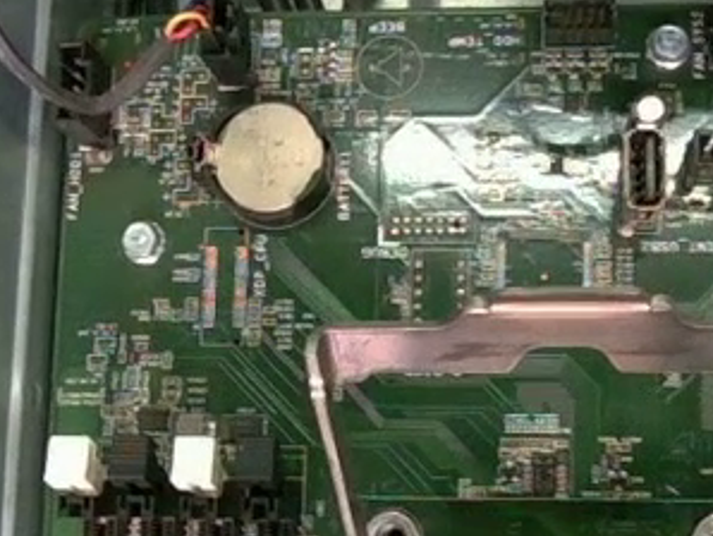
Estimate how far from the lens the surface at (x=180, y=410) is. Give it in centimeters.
~17.2 centimeters

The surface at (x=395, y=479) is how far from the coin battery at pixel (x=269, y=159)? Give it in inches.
~2.4 inches

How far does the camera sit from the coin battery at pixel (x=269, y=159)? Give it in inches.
~6.8 inches

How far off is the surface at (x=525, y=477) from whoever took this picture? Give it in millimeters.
~158 millimeters

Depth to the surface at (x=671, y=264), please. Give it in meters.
~0.161 meters

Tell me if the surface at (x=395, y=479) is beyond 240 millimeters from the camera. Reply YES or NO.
NO

